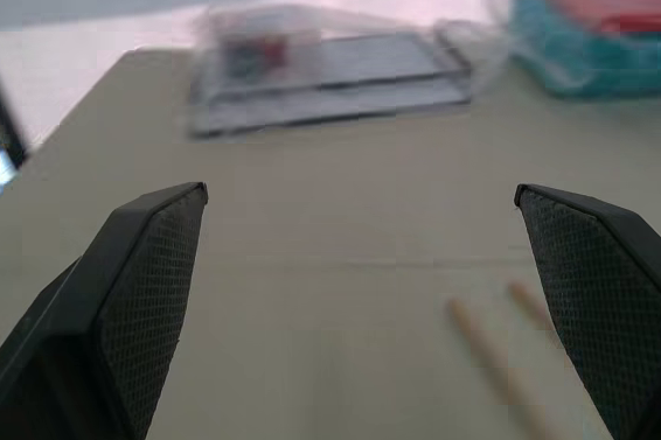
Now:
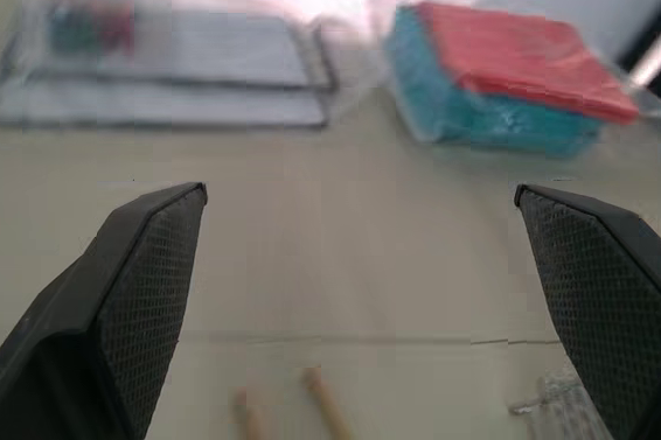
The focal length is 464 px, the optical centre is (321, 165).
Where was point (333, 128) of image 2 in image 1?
[476, 103]
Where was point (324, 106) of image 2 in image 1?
[462, 87]
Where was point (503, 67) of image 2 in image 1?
[643, 8]
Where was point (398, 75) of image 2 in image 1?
[530, 45]
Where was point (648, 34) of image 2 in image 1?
out of view
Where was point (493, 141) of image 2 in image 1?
[649, 86]
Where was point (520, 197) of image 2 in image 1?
on the gripper
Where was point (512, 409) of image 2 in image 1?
out of view
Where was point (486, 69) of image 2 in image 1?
[624, 12]
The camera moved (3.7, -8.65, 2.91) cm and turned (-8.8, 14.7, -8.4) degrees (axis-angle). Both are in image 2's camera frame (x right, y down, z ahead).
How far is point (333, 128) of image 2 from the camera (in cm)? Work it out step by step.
Same point in image 1: (476, 103)
Lens distortion: small
Without the rotation = (476, 103) rotated by (8.8, -14.7, 8.4) degrees = (367, 48)
Parallax in y = 48 - 128 = -80 px
Pixels from centre = 48 - 165 = -117 px
Depth = (focal length * move down - pixels from centre * move ahead) / parallax = (464 * (-8.65) - (-117) * 2.91) / (-80) = (-4013.6 - (-340.47)) / (-80) = -3673.13 / (-80) = 45.9 cm
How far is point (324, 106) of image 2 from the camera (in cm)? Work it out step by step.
Same point in image 1: (462, 87)
Lens distortion: small
Without the rotation = (462, 87) rotated by (8.8, -14.7, 8.4) degrees = (356, 29)
Parallax in y = 29 - 106 = -77 px
Pixels from centre = 29 - 165 = -136 px
Depth = (focal length * move down - pixels from centre * move ahead) / parallax = (464 * (-8.65) - (-136) * 2.91) / (-77) = (-4013.6 - (-395.76)) / (-77) = -3617.84 / (-77) = 47.0 cm
